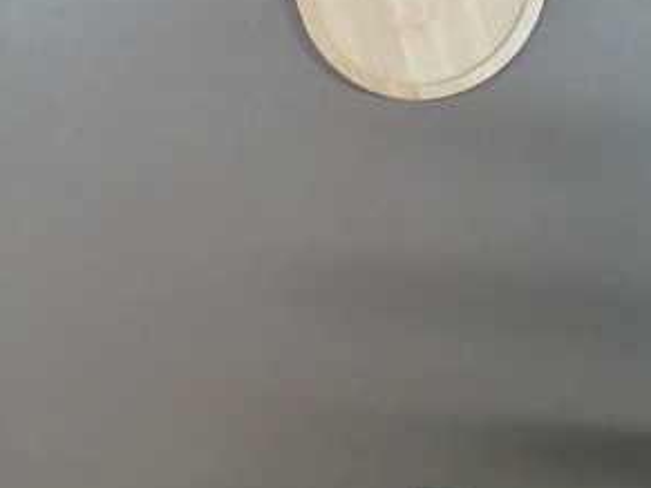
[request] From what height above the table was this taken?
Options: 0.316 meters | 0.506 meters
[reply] 0.506 meters
